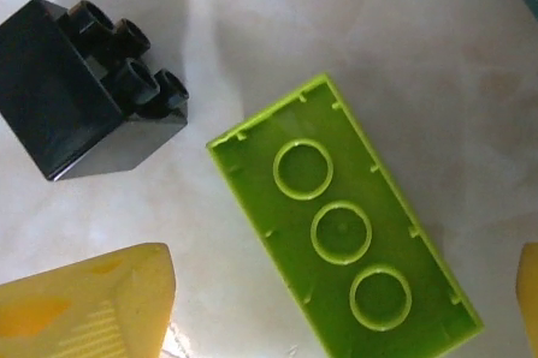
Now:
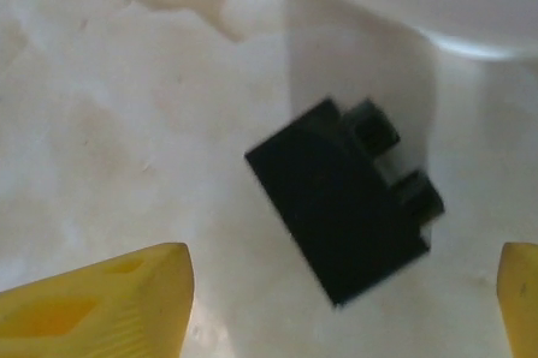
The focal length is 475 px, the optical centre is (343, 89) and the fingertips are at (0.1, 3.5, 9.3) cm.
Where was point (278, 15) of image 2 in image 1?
out of view
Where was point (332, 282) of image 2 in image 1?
[45, 162]
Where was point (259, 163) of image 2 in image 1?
out of view
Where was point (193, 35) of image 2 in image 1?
out of view
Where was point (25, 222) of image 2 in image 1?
out of view
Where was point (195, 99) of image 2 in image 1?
out of view
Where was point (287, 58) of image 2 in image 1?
out of view
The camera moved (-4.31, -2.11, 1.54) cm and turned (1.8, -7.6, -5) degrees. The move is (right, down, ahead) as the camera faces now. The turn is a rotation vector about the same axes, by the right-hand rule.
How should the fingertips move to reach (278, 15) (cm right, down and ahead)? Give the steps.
In image 1: out of view, so can't triangulate
Estimated depth ≈ 12.1 cm
Right of the camera = (x - centre x) * depth / focal length = (278 - 343) * 12.1 / 475 = -1.7 cm
Down from the camera = (y - centre y) * depth / focal length = (15 - 89) * 12.1 / 475 = -1.9 cm
Offset = (right, down, depth) - fingertips = (-1.7, -1.9, 12.1) - (0.1, 3.5, 9.3) = (-1.8, -5.4, 2.8) cm
Is that point where the fingertips would close? no
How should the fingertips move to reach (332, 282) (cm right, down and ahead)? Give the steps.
In image 1: (45, 162)
Lens distortion: small
With the camera's turn undone = (45, 162) rotated by (-1.8, 7.6, 5) degrees = (120, 150)
Parallax in x = 120 - 332 = -212 px
Pixels from centre = 120 - 343 = -223 px
Depth = (focal length * move right - pixels from centre * move ahead) / parallax = (475 * (-4.31) - (-223) * 1.54) / (-212) = (-2047.25 - (-343.42)) / (-212) = -1703.83 / (-212) = 8.0 cm
Right of the camera = (x - centre x) * depth / focal length = (332 - 343) * 8.0 / 475 = -0.2 cm
Down from the camera = (y - centre y) * depth / focal length = (282 - 89) * 8.0 / 475 = 3.3 cm
Offset = (right, down, depth) - fingertips = (-0.2, 3.3, 8.0) - (0.1, 3.5, 9.3) = (-0.3, -0.2, -1.3) cm
Is that point where the fingertips would close? yes
